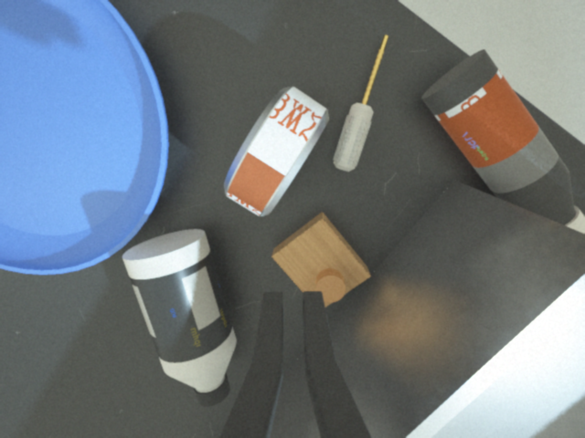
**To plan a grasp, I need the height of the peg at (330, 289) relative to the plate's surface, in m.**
0.014

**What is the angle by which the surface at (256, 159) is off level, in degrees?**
5

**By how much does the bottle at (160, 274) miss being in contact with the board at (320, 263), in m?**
0.047

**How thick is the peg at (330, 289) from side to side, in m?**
0.024

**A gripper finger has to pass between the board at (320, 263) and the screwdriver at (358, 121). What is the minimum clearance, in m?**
0.040

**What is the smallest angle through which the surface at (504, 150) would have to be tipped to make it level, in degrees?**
22

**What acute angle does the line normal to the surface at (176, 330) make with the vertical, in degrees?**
7

